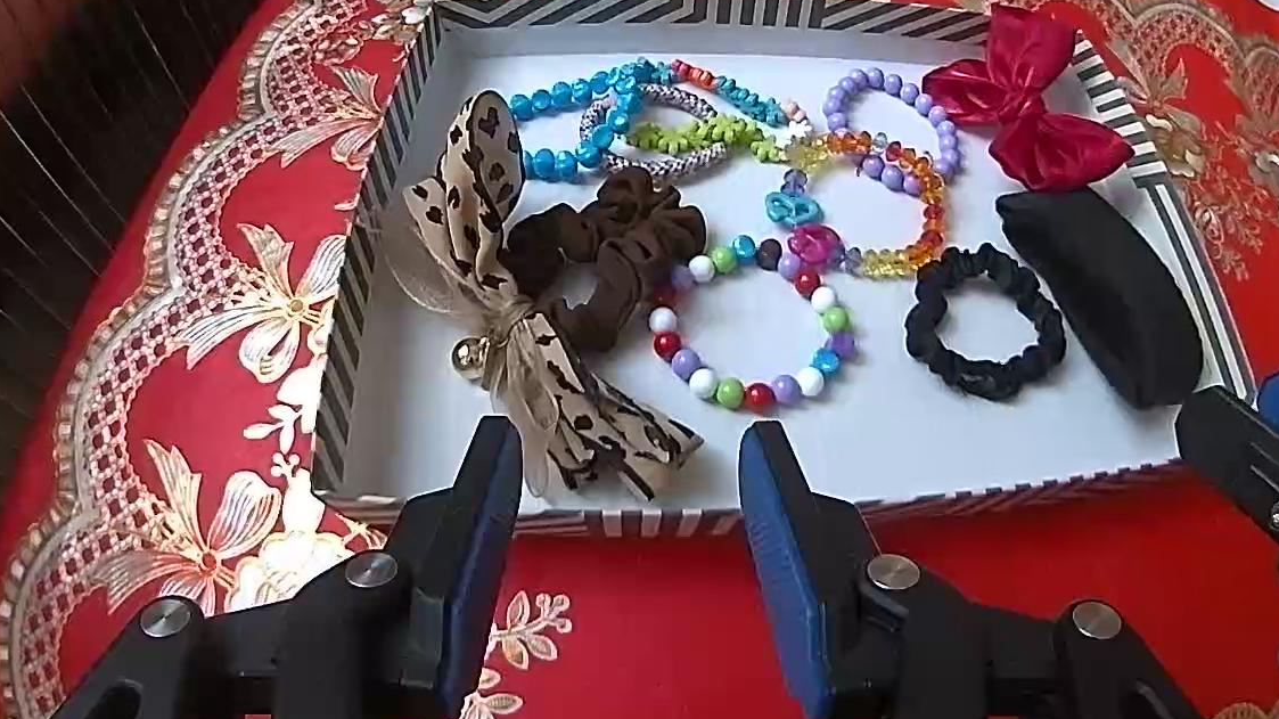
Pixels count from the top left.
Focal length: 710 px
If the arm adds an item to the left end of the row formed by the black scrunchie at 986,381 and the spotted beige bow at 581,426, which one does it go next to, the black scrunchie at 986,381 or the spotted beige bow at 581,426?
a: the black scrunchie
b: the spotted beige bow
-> b
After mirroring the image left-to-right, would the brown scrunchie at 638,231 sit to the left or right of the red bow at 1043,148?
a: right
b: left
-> a
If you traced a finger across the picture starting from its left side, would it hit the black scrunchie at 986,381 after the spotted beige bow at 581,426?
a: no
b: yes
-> b
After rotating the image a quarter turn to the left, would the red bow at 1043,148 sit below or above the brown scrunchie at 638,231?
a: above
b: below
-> a
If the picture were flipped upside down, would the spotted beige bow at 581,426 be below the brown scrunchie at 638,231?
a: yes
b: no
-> b
